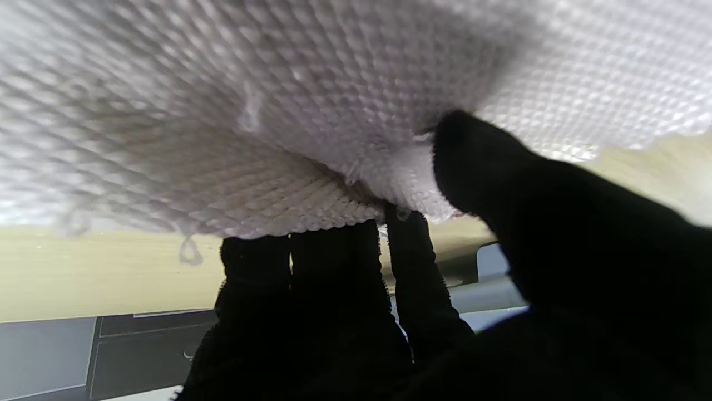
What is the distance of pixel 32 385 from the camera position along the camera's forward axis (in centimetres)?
39.6

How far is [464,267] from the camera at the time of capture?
1.049ft

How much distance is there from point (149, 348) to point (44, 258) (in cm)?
39.7

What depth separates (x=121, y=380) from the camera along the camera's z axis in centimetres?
43.4

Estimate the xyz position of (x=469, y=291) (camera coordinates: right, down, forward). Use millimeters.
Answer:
(99, 84, 275)

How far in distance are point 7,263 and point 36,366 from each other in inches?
15.89

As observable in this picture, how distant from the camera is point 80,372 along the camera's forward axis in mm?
421

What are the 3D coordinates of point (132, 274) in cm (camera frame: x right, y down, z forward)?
(-15.6, 5.2, 20.7)

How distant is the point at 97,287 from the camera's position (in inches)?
8.90

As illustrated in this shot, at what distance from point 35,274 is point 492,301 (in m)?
0.32

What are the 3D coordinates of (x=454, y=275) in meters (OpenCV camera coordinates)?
(0.105, 0.085, 0.336)

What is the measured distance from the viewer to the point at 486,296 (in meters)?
0.26

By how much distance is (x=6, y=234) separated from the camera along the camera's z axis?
12.4 cm

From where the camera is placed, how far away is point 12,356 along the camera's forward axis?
391mm

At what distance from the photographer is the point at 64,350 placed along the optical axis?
1.377 ft
